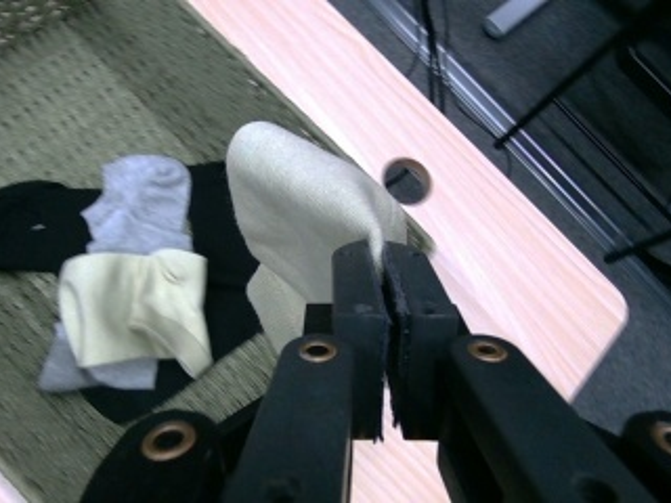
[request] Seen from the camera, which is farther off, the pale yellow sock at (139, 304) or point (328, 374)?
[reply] the pale yellow sock at (139, 304)
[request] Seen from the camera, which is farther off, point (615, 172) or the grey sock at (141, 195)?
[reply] point (615, 172)
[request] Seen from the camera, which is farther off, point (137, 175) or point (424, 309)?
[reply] point (137, 175)
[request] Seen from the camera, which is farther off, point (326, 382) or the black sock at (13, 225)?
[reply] the black sock at (13, 225)
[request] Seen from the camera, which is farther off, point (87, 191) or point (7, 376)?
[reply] point (87, 191)
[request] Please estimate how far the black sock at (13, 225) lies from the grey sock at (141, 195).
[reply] approximately 9.8 cm
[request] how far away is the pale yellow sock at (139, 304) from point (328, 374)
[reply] approximately 29.6 cm
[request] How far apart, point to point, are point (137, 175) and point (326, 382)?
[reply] approximately 34.3 cm
